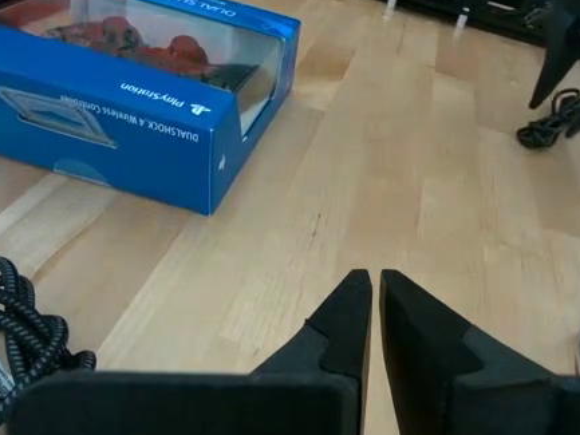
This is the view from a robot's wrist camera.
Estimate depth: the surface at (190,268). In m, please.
About 0.252 m from the camera.

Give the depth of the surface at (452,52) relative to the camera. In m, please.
Around 0.553 m.

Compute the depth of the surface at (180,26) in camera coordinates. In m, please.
0.346 m from the camera.

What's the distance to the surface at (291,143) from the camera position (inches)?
The depth is 13.9 in.

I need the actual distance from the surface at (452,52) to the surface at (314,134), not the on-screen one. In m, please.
Best guess: 0.306 m.

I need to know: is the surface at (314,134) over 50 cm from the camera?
nope

